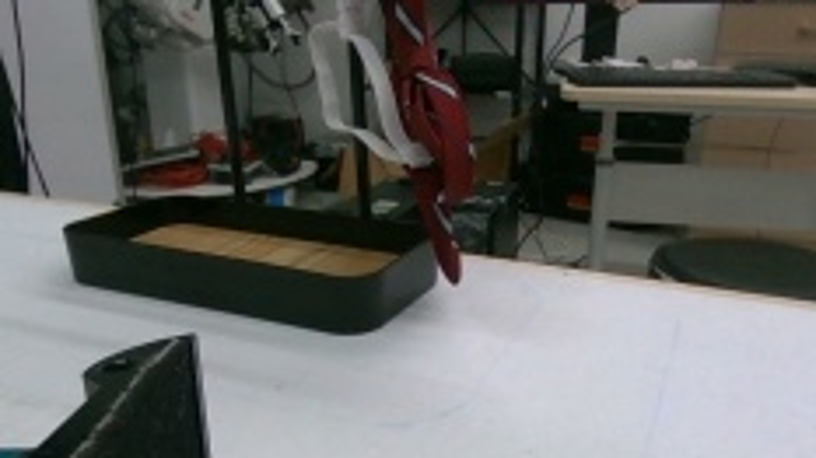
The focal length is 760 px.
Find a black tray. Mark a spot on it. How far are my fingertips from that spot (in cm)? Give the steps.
Where the fingertips would meet: pixel (494, 389), depth: about 11.2 cm
Black tray: pixel (344, 302), depth: about 36.0 cm
Ahead = object depth - fingertip depth = 36.0 - 11.2 = 24.8 cm
Right of the fingertips: about -5.1 cm
Down from the fingertips: about -2.7 cm
Total distance = sqrt(ahead^2 + right^2 + down^2) = sqrt(24.8^2 + (-5.1)^2 + (-2.7)^2) = 25.5 cm
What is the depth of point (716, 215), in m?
1.864
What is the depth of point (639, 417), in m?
0.296
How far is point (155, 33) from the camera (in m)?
2.759
